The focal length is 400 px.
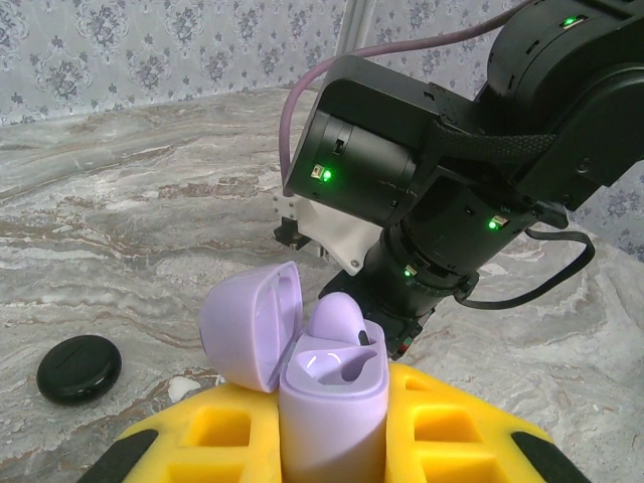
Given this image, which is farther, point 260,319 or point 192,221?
point 192,221

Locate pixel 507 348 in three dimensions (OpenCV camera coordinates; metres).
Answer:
(0.181, 0.103, 0.379)

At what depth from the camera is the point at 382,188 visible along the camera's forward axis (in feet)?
0.579

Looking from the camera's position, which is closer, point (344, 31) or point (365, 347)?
point (365, 347)

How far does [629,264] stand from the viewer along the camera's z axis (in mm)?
543

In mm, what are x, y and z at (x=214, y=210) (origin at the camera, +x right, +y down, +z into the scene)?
(-116, -34, 435)

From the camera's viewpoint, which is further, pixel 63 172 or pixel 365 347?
pixel 63 172

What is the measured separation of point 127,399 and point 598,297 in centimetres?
51.3

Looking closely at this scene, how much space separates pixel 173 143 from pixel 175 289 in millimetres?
249

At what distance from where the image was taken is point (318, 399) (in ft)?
0.198

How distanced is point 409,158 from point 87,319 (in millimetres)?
277

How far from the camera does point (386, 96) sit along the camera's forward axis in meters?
0.158

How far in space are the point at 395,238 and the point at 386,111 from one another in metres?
0.077

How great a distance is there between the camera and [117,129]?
20.08 inches

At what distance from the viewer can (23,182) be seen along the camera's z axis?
40.1 centimetres

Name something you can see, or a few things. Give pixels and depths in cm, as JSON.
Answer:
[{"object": "marble table", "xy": [121, 232], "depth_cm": 38.0}, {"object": "small black round puck", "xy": [78, 369], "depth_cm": 25.8}, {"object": "charging case", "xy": [332, 397], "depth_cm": 6.0}]

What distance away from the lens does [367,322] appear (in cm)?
8.4

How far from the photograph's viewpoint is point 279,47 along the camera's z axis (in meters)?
0.729
